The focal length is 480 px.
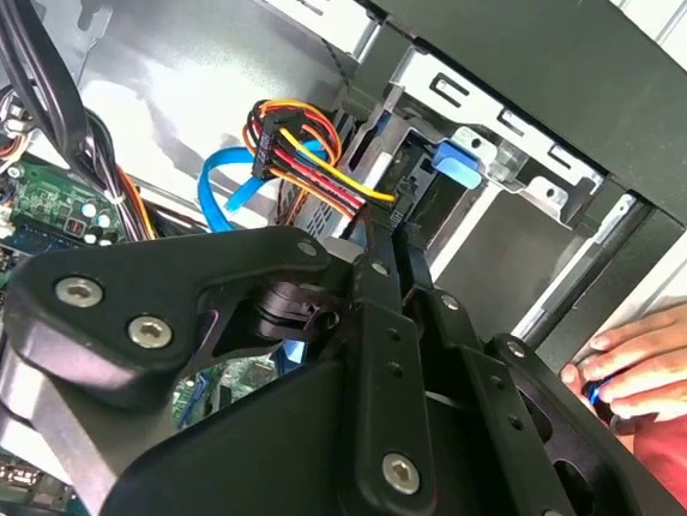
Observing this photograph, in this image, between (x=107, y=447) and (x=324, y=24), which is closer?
(x=107, y=447)

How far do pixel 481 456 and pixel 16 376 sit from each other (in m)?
0.07

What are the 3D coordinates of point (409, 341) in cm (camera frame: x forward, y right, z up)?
(9.5, 1.3, -1.7)

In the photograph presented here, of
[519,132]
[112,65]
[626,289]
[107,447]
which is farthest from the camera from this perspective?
[112,65]

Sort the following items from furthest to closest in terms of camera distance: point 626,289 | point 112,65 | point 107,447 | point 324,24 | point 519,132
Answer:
point 112,65
point 626,289
point 519,132
point 324,24
point 107,447

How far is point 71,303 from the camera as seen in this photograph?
0.225 feet

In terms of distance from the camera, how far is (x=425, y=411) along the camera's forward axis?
7.8 centimetres

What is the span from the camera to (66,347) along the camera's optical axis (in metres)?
0.07

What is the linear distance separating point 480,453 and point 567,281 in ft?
0.38

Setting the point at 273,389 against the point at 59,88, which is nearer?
the point at 273,389

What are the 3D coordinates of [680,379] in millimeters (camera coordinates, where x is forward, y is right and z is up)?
(382, 279, -101)

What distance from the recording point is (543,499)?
0.07m

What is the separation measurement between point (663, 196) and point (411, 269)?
9.3 cm

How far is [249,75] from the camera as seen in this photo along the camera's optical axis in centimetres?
28.8

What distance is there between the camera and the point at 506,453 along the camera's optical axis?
76mm

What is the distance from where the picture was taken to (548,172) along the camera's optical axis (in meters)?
0.17

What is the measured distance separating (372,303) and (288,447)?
4.4cm

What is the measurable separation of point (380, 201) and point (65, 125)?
0.12m

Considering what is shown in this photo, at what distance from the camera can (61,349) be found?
66mm

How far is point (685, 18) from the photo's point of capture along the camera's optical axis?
30.4 centimetres

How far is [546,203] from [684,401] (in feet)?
1.06

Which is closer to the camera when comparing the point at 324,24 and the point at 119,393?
the point at 119,393

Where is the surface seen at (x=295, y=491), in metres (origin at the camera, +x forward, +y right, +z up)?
(0.063, -0.006, -0.031)
